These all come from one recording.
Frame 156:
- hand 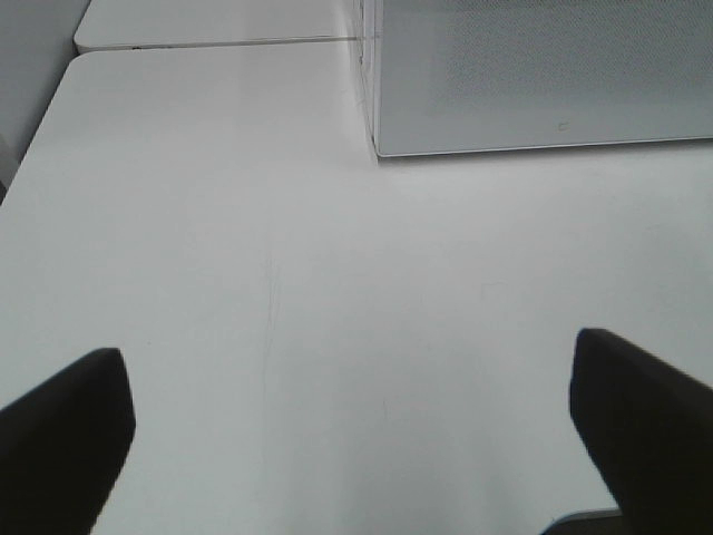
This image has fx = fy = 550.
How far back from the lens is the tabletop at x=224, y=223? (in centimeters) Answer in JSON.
{"value_cm": 49.6}

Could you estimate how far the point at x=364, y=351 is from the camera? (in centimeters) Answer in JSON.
{"value_cm": 40.6}

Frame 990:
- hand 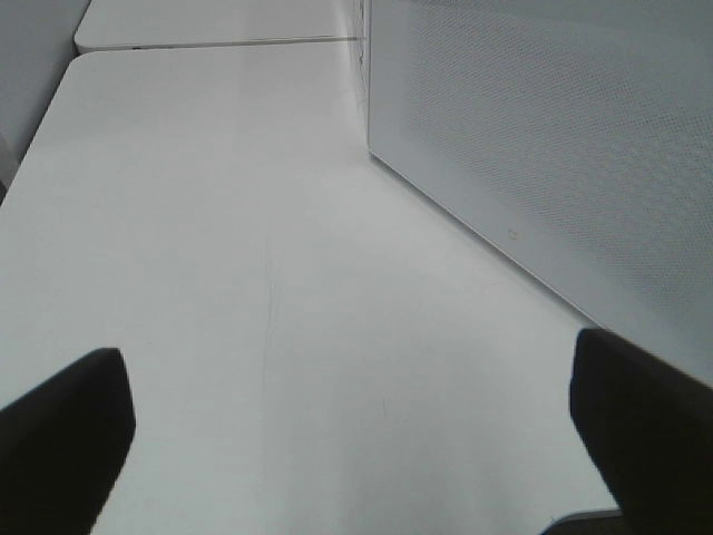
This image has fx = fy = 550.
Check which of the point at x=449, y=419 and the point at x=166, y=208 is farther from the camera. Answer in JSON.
{"value": "point at x=166, y=208"}

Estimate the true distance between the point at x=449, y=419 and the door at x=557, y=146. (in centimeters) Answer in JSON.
{"value_cm": 19.4}

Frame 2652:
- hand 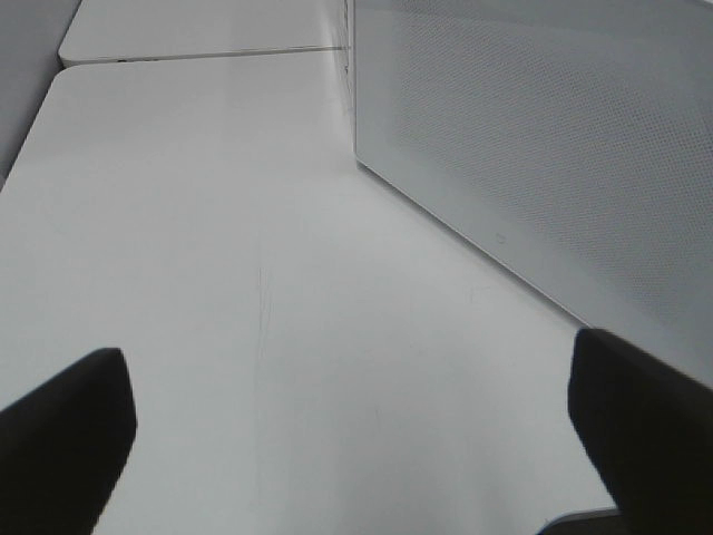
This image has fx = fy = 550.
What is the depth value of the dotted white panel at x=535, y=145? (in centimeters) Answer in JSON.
{"value_cm": 35.9}

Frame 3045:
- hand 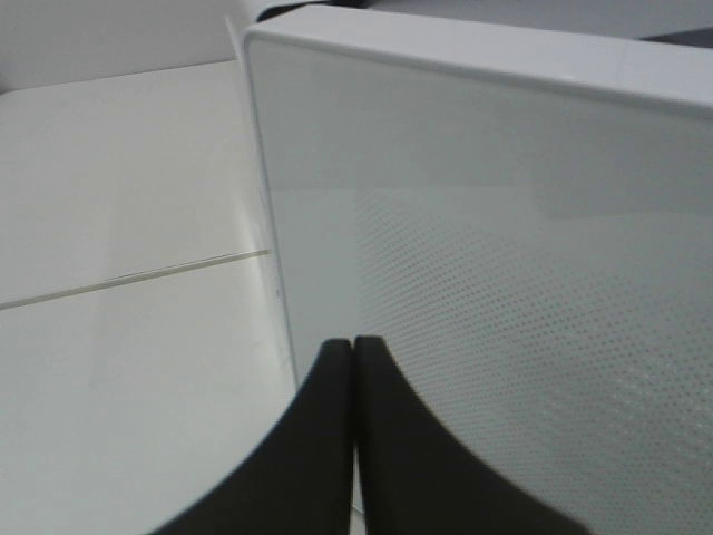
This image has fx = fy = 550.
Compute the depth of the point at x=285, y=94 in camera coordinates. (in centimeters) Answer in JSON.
{"value_cm": 17.2}

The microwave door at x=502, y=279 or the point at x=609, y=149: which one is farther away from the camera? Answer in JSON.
{"value": "microwave door at x=502, y=279"}

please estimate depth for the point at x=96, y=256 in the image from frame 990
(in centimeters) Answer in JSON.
{"value_cm": 47.3}

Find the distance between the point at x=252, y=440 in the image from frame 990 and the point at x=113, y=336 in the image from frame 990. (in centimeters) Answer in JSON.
{"value_cm": 14.2}

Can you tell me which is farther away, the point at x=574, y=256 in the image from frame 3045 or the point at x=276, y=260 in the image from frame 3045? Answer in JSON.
{"value": "point at x=276, y=260 in the image from frame 3045"}

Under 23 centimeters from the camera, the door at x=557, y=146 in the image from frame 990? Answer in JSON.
{"value": false}

